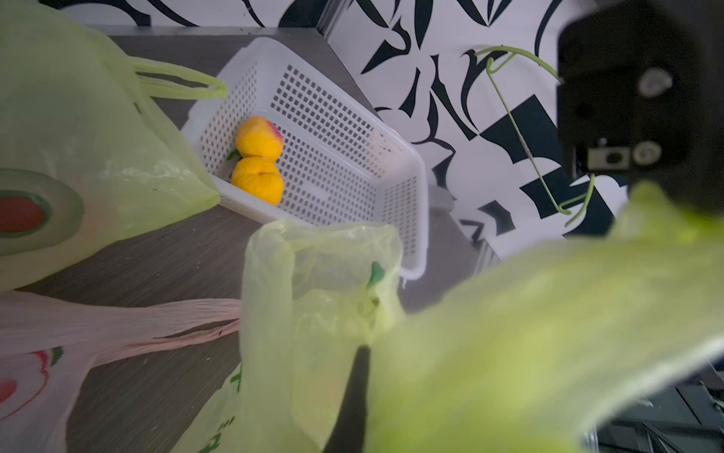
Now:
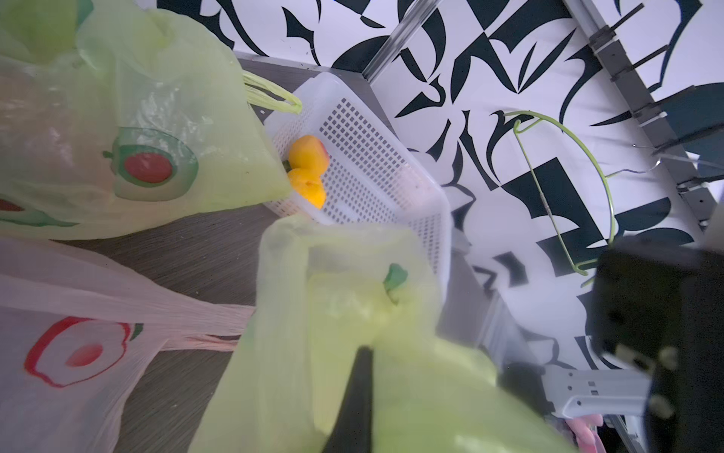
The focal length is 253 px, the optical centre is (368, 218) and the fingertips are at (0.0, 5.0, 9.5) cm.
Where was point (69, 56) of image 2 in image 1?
out of view
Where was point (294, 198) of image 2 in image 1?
[241, 198]
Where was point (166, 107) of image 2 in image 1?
[7, 138]
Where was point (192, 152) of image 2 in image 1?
[65, 184]
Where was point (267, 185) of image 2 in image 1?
[185, 200]
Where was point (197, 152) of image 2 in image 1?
[74, 182]
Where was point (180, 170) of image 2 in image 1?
[55, 208]
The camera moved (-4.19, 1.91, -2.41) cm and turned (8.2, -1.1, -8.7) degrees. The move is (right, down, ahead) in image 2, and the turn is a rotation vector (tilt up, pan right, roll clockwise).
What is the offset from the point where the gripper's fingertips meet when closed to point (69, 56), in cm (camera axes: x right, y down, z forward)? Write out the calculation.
Match in image 1: out of view, so can't triangulate
Depth ≈ 13.3 cm
Right of the camera ≈ -15.8 cm
Down from the camera ≈ -7.9 cm
Offset = (right, down, depth) - fingertips = (-15.8, -7.9, 13.3) - (0.0, 5.0, 9.5) = (-15.8, -12.9, 3.8) cm
Would closing now pinch that exact spot? no
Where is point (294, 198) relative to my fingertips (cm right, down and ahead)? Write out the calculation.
Match in image 1: (241, 198)
Lens distortion: small
With the camera's turn undone = (241, 198) rotated by (-8.2, 1.1, 8.7) degrees = (249, 216)
Disparity in x = 249 - 294 = -45 px
Pixels from centre = 249 - 368 = -119 px
Depth = (focal length · move right - pixels from centre · move ahead) / disparity = (253 · (-4.19) - (-119) · (-2.41)) / (-45) = (-1060.07 - 286.79) / (-45) = -1346.86 / (-45) = 29.9 cm
Right of the camera ≈ -8.8 cm
Down from the camera ≈ -2.2 cm
Offset = (right, down, depth) - fingertips = (-8.8, -2.2, 29.9) - (0.0, 5.0, 9.5) = (-8.8, -7.2, 20.4) cm
Would closing now pinch that exact spot? no
